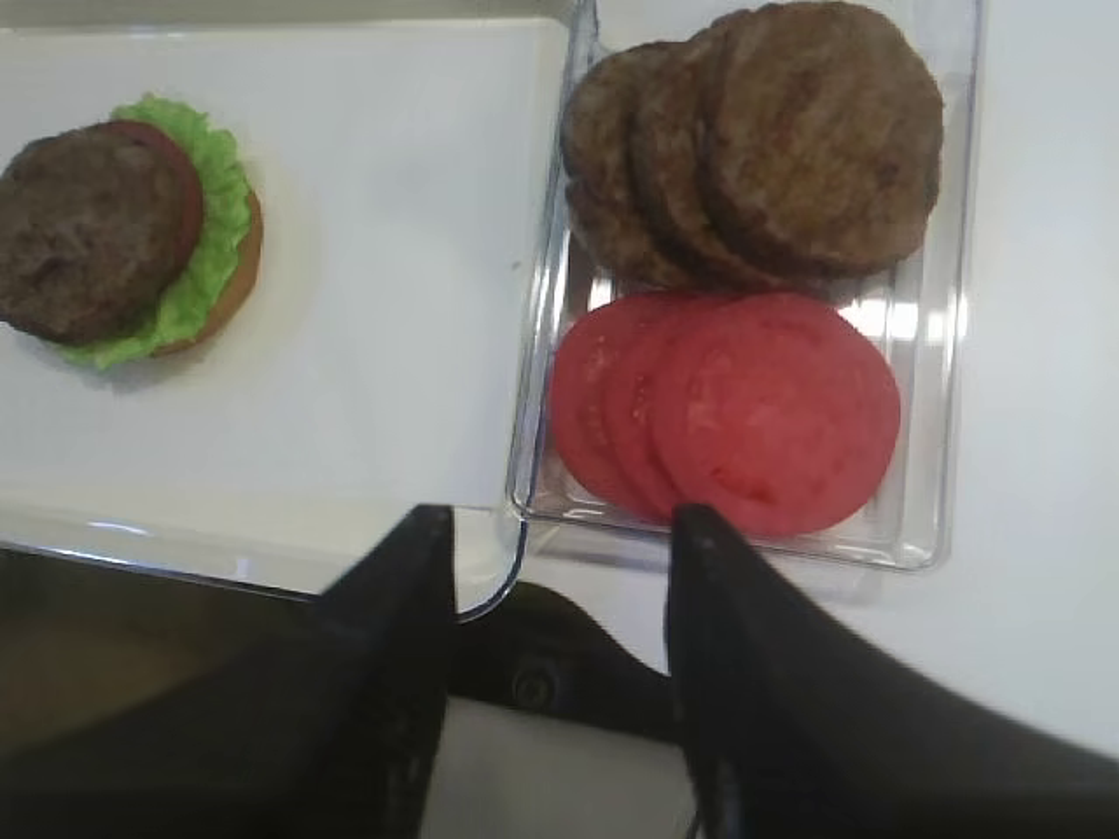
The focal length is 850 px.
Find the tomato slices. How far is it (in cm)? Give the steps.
Pixel: (726, 411)
Edges: (549, 416), (899, 416)
Size in the image = 899 - 549 = 350 px
Physical size ~ 11.6 cm
Depth = focal length * physical size / size in the image = 850 * 11.6 / 350 = 28.2 cm
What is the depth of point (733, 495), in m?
0.275
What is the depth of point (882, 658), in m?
0.078
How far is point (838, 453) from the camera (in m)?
0.280
